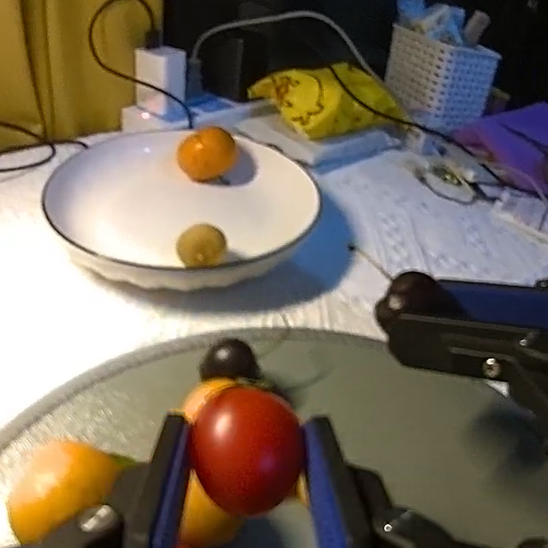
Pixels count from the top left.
1 cm wide hole, the red cherry tomato at column 245, row 437 pass or not
Yes or no? No.
Who is nearer to the camera, the red cherry tomato at column 245, row 437 or the white bowl at column 116, row 203? The red cherry tomato.
